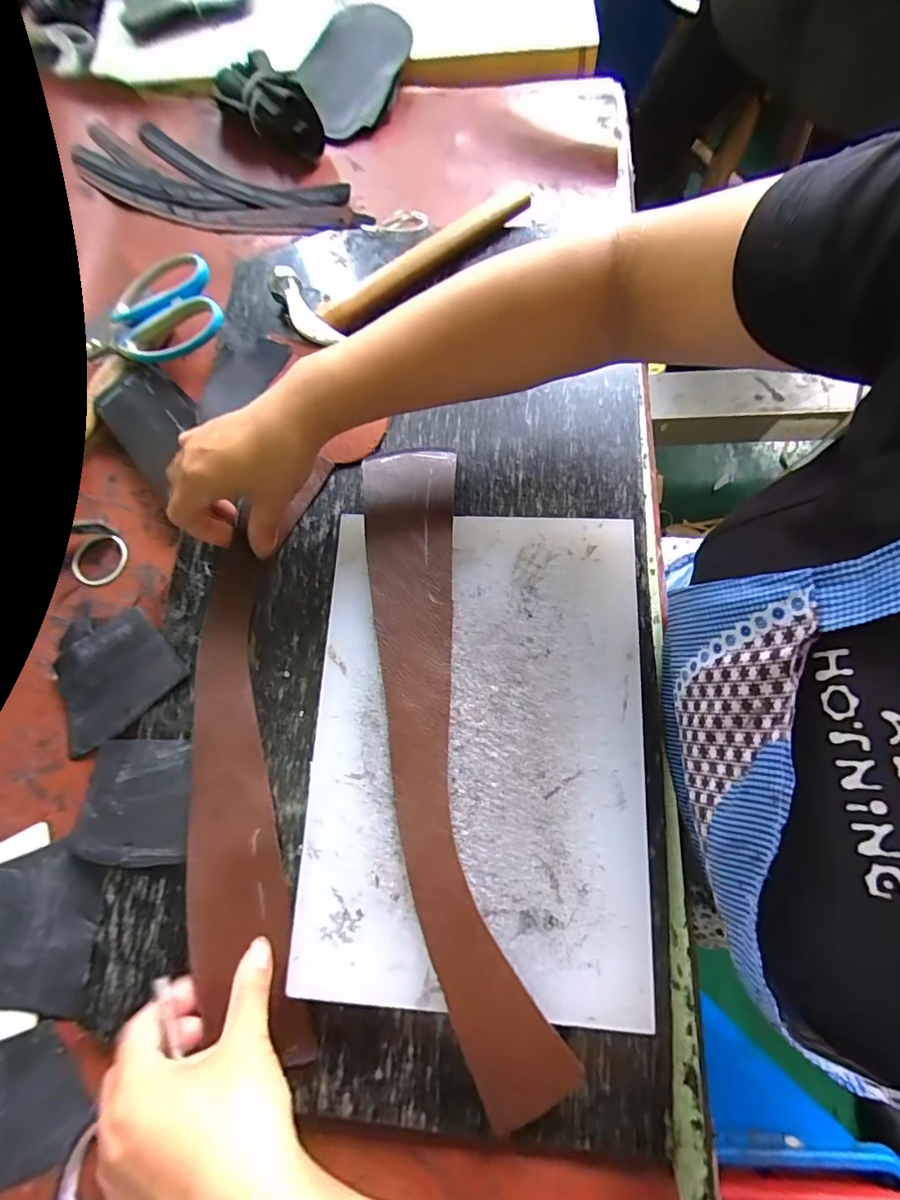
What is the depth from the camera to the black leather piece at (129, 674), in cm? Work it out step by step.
Edge pixels: (67, 748), (181, 659)
True size across the line of sight: about 10.7 cm
Size in pixels = sqrt((181 - 67)^2 + (748 - 659)^2) = 145 px
Focal length: about 490 px
Depth = focal length * true size / size in pixels = 490 * 10.7 / 145 = 36.2 cm
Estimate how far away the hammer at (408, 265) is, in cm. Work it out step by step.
Edge pixels: (271, 292), (530, 205)
True size across the line of sight: about 24.6 cm
Size in pixels = sqrt((530 - 271)^2 + (292 - 205)^2) = 273 px
Depth = focal length * true size / size in pixels = 490 * 24.6 / 273 = 44.2 cm
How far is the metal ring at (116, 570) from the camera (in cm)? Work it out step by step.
Edge pixels: (71, 560), (128, 560)
True size across the line of sight: about 4.7 cm
Size in pixels = 128 - 71 = 57 px
Depth = focal length * true size / size in pixels = 490 * 4.7 / 57 = 40.4 cm
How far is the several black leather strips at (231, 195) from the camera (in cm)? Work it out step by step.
Edge pixels: (87, 134), (372, 222)
True size across the line of sight: about 30.2 cm
Size in pixels = sqrt((372 - 87)^2 + (222 - 134)^2) = 298 px
Depth = focal length * true size / size in pixels = 490 * 30.2 / 298 = 49.7 cm
